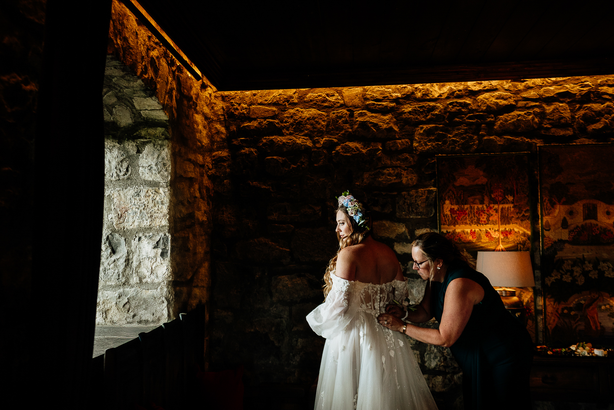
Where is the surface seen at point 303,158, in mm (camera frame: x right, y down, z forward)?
(-30, -418, 3377)

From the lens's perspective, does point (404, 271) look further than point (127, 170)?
Yes

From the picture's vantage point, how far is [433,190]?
3260 millimetres

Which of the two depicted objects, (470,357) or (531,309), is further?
(531,309)

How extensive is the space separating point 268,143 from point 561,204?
2.52m

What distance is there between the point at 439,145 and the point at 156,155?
2305 millimetres

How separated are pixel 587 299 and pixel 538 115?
5.13 feet

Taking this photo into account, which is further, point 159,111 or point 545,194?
point 545,194

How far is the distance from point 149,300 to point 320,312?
1209 mm

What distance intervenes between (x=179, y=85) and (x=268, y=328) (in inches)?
83.4

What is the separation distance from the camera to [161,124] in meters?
2.71

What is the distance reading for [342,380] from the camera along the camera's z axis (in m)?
2.30

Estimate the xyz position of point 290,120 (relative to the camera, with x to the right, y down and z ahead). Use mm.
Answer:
(-146, -764, 3434)

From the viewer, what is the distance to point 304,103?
346 centimetres

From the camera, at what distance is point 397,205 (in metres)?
3.28

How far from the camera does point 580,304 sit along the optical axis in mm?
3033

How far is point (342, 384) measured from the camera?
90.4 inches

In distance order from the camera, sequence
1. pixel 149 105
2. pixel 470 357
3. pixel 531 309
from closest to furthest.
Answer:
1. pixel 470 357
2. pixel 149 105
3. pixel 531 309

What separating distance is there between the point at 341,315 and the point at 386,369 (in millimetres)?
407

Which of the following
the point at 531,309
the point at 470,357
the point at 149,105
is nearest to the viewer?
the point at 470,357

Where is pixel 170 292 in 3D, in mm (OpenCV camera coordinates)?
(-967, 619, 2680)

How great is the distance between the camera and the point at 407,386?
2.28m

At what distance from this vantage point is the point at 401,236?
3.27m
